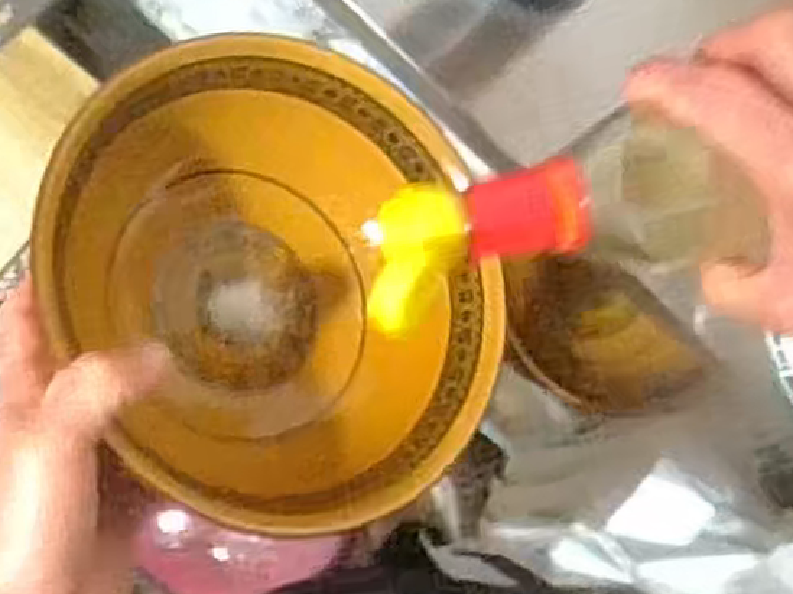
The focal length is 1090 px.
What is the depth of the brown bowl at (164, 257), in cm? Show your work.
Edges: (267, 33), (267, 535)
Physical size: about 20.0 cm
Size in the image = 535 - 33 = 502 px
Depth = focal length * physical size / size in the image = 1090 * 20.0 / 502 = 43.4 cm
